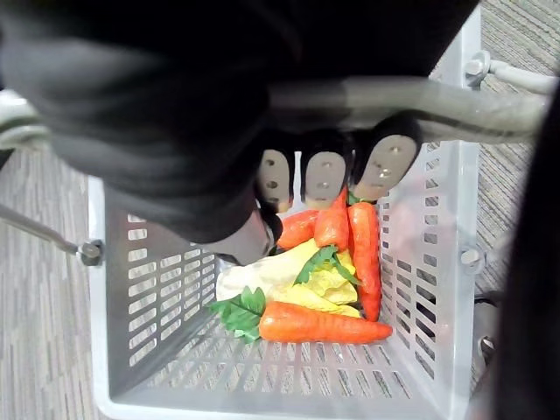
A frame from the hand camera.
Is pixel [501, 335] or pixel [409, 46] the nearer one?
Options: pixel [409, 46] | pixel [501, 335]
pixel [409, 46]

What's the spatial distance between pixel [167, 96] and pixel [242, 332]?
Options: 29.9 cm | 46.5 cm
29.9 cm

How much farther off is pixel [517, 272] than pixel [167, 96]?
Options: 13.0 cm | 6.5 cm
13.0 cm

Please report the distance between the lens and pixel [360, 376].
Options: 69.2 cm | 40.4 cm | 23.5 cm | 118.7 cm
23.5 cm

